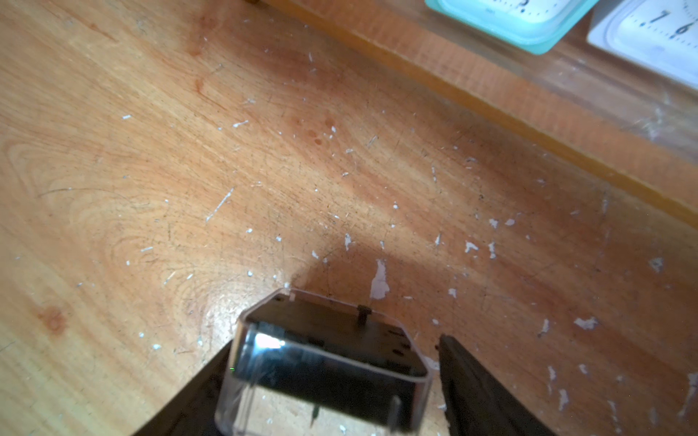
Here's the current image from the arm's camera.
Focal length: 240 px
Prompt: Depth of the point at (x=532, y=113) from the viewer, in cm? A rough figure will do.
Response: Approximately 11 cm.

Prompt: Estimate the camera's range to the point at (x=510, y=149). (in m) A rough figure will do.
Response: The depth is 0.13 m.

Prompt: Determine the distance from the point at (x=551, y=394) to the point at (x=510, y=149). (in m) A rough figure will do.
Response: I'd say 0.12 m.

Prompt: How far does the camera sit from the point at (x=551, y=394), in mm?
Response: Roughly 118 mm.

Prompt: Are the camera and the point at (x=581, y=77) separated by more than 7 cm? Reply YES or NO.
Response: YES.

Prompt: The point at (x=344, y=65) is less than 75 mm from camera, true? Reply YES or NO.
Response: NO.

